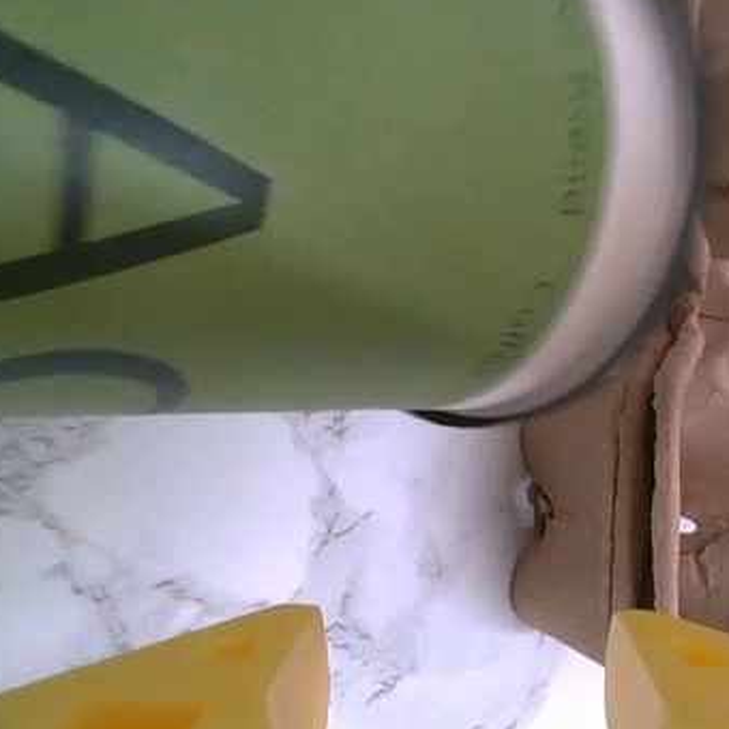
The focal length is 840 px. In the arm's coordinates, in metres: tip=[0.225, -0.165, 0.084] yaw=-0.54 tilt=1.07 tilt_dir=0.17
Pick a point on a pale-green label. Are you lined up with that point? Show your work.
Pale-green label: at (211, 144)
Spot straight below the gripper: (105, 587)
Error right in the picture ≈ -0.033 m (measured parallel to the ground, though from here the point appears right of the landing spot)
Error up in the picture ≈ 0.050 m
Picture right, in the arm's axes = (cos(yaw), sin(yaw)) = (cos(-0.54), sin(-0.54)) = (0.858, -0.514)
Picture up, in the arm's axes = (-sin(yaw), cos(yaw)) = (0.514, 0.858)
Move = error right · picture right + error up · picture up = -0.033 · (0.858, -0.514) + 0.050 · (0.514, 0.858) = (-0.003, 0.060) m
Target = tip + move = (0.225, -0.165) + (-0.003, 0.060) = (0.222, -0.105) m
Length of the move = √((-0.003)² + 0.060²) = 0.060 m
Lined up (within 0.02 m)? 0.060 ≥ 0.02, so no
